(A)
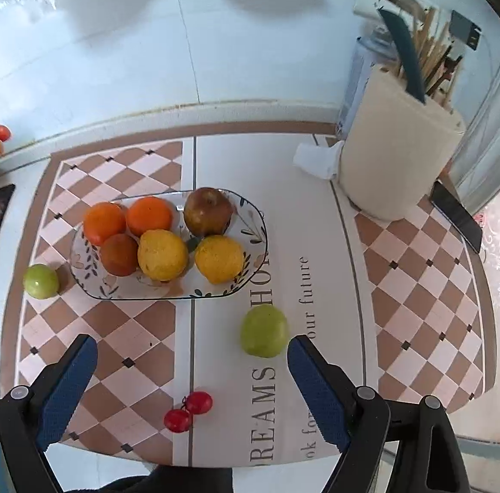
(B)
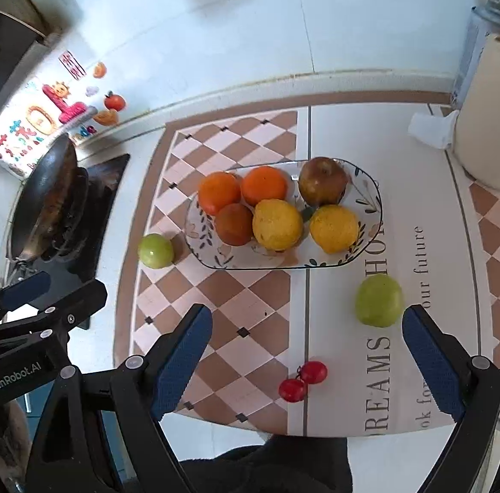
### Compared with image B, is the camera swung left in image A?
no

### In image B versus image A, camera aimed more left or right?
left

